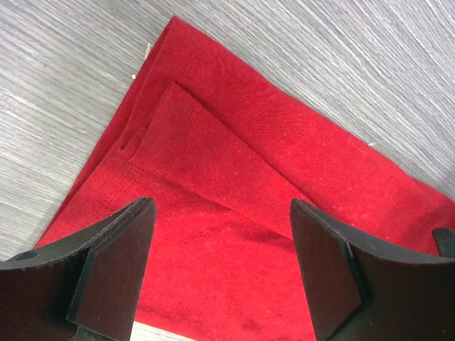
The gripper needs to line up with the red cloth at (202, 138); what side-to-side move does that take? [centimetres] 1.4 centimetres left
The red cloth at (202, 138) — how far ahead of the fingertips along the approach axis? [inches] 2.5 inches
